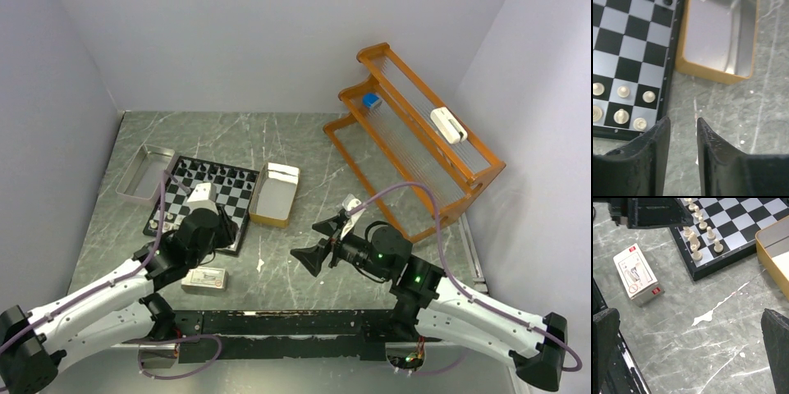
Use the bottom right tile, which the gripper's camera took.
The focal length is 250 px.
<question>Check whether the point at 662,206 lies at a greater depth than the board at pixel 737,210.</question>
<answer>No.</answer>
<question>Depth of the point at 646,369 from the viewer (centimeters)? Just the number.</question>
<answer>37</answer>
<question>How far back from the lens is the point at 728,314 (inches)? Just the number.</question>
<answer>15</answer>
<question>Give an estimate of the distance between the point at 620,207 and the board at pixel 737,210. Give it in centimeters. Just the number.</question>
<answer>26</answer>
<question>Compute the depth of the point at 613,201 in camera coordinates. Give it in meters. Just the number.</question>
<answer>0.25</answer>
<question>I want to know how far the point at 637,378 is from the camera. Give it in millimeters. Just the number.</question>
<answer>371</answer>
